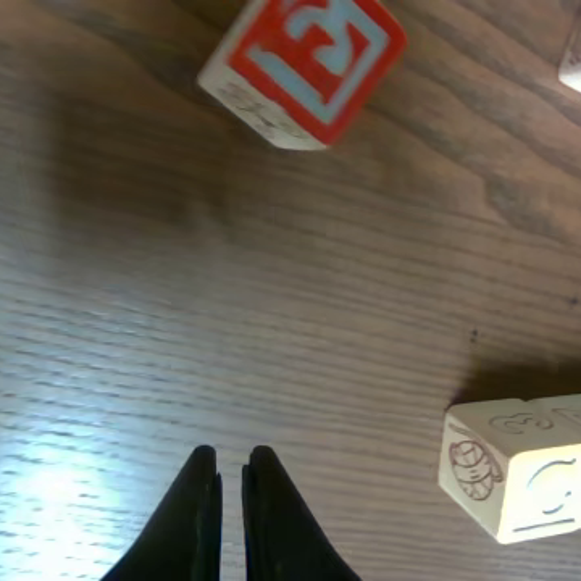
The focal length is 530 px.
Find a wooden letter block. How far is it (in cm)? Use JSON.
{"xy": [518, 460], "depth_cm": 14.7}
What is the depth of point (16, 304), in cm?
13.4
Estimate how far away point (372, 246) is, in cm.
15.3
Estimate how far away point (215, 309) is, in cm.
14.7
